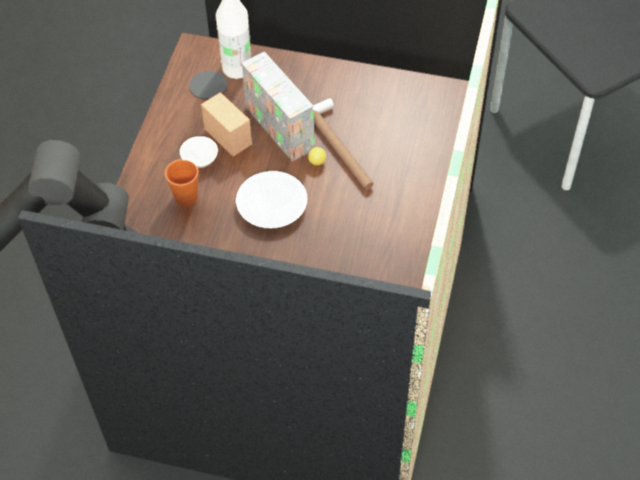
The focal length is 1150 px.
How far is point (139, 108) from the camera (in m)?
3.855
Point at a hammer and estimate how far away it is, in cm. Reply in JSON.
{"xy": [339, 144], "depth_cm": 278.1}
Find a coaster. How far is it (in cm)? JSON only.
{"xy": [208, 84], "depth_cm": 292.7}
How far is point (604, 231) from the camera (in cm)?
354.3
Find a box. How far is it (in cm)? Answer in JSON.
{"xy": [226, 124], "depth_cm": 273.4}
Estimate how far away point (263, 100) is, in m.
2.749
